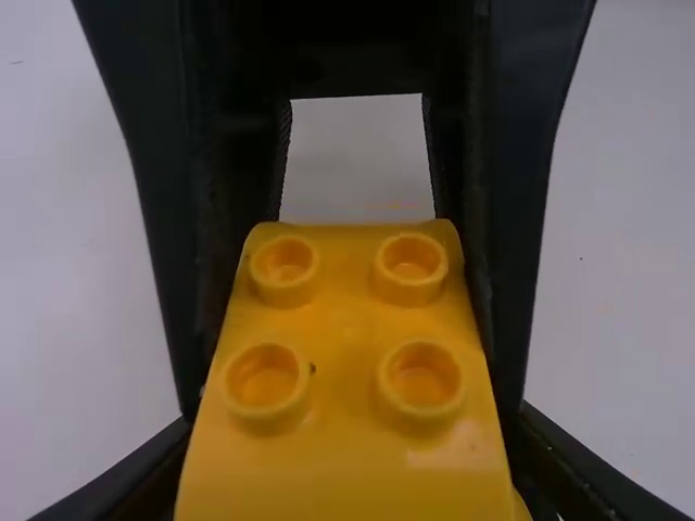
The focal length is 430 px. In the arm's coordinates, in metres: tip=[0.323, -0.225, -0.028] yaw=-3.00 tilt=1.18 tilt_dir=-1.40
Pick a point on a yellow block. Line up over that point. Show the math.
Yellow block: at (348, 359)
Where the gripper would land: (358, 418)
Error right in the picture ≈ 0.001 m
Error up in the picture ≈ -0.005 m (measured in the arm's xy plane; from this camera angle, the point appears above the landing spot)
Picture right, in the arm's axes = (cos(yaw), sin(yaw)) = (cos(-3.00), sin(-3.00)) = (-0.990, -0.141)
Picture up, in the arm's axes = (-sin(yaw), cos(yaw)) = (0.141, -0.990)
Move = error right × picture right + error up × picture up = 0.001 × (-0.990, -0.141) + (-0.005) × (0.141, -0.990) = (-0.002, 0.005) m
Target = tip + move = (0.323, -0.225) + (-0.002, 0.005) = (0.321, -0.220) m
Distance to move = √((-0.002)² + 0.005²) = 0.005 m
Lined up before the move (within 0.02 m)? 0.005 < 0.02, so yes
